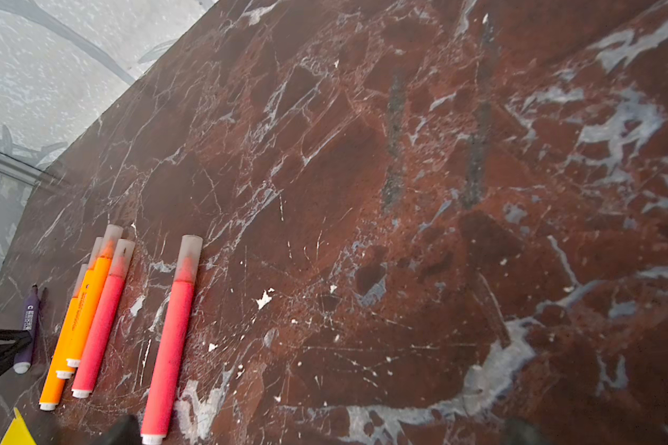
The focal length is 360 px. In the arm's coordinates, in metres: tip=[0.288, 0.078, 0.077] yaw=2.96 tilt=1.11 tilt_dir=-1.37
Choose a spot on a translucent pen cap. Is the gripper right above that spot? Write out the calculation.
Translucent pen cap: pixel (189, 256)
Going straight down, the gripper lands at: (418, 434)
Gap right in the image ≈ -0.158 m
Gap up in the image ≈ 0.114 m
Image right, in the arm's axes = (cos(yaw), sin(yaw)) = (cos(2.96), sin(2.96)) = (-0.984, 0.181)
Image up, in the arm's axes = (-sin(yaw), cos(yaw)) = (-0.181, -0.984)
Move = gap right × image right + gap up × image up = -0.158 × (-0.984, 0.181) + 0.114 × (-0.181, -0.984) = (0.135, -0.141) m
Target = tip + move = (0.288, 0.078) + (0.135, -0.141) = (0.423, -0.063) m
Length of the move = √(0.135² + (-0.141)²) = 0.195 m
Lined up (within 0.02 m)? 0.195 ≥ 0.02, so no
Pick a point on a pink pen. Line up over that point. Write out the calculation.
Pink pen: pixel (101, 329)
Going straight down, the gripper lands at: (418, 434)
Gap right in the image ≈ -0.281 m
Gap up in the image ≈ 0.084 m
Image right, in the arm's axes = (cos(yaw), sin(yaw)) = (cos(2.96), sin(2.96)) = (-0.984, 0.181)
Image up, in the arm's axes = (-sin(yaw), cos(yaw)) = (-0.181, -0.984)
Move = gap right × image right + gap up × image up = -0.281 × (-0.984, 0.181) + 0.084 × (-0.181, -0.984) = (0.261, -0.134) m
Target = tip + move = (0.288, 0.078) + (0.261, -0.134) = (0.549, -0.056) m
Length of the move = √(0.261² + (-0.134)²) = 0.293 m
Lined up already (within 0.02 m)? 0.293 ≥ 0.02, so no
